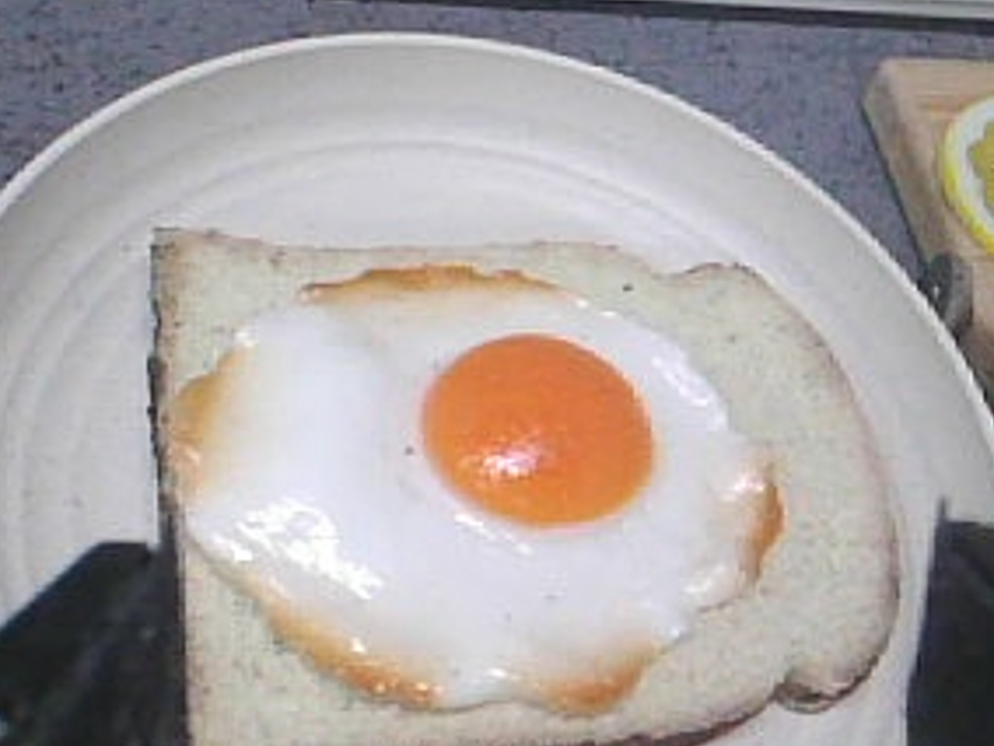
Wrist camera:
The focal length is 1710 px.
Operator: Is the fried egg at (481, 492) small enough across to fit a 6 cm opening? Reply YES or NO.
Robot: NO.
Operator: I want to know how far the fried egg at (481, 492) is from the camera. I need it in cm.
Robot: 29.4 cm.
